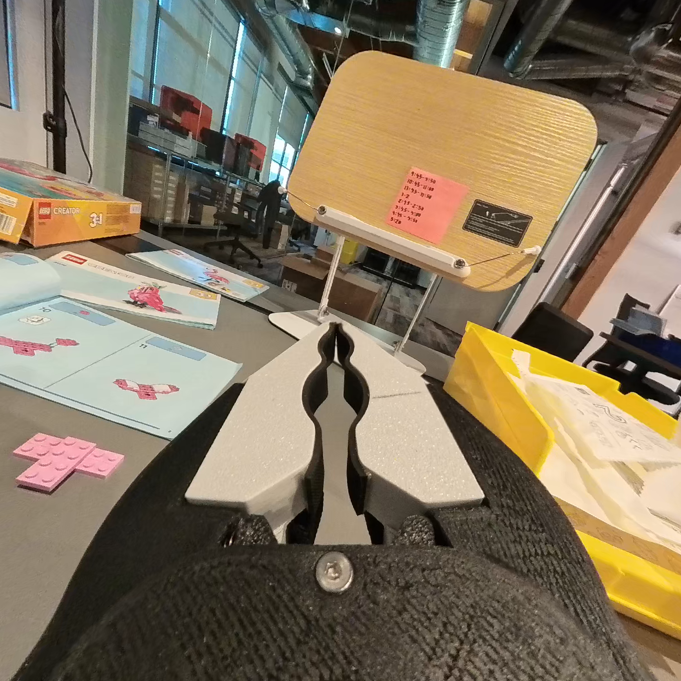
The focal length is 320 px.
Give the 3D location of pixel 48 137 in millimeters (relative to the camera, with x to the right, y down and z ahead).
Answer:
(-2502, -1726, 2751)

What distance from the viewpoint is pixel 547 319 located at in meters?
2.55

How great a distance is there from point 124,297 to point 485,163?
18.12 inches

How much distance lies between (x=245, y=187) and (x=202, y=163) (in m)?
1.14

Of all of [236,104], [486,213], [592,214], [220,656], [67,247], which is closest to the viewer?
[220,656]

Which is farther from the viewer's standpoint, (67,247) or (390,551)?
(67,247)

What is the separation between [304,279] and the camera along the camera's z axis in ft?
10.37

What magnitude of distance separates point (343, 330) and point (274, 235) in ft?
17.20

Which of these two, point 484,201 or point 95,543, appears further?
point 484,201

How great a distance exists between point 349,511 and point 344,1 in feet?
16.11

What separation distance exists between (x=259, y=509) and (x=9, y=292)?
33.5 centimetres

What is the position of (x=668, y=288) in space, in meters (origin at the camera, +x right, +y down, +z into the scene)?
(4.146, -0.639, 4.079)

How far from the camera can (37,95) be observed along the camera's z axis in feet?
8.48

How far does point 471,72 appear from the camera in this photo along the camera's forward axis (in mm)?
2958

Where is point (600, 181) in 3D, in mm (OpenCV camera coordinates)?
(2685, -1633, 3378)

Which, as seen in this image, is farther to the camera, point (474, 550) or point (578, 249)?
point (578, 249)

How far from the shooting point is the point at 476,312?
13.601 ft

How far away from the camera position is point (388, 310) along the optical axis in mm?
4171

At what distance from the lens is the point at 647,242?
3.94 m

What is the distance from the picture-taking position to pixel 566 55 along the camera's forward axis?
275.9 centimetres

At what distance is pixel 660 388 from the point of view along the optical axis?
2.06 metres

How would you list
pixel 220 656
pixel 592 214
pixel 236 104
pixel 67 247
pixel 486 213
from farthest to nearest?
1. pixel 236 104
2. pixel 592 214
3. pixel 67 247
4. pixel 486 213
5. pixel 220 656

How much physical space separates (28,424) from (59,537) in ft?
0.27
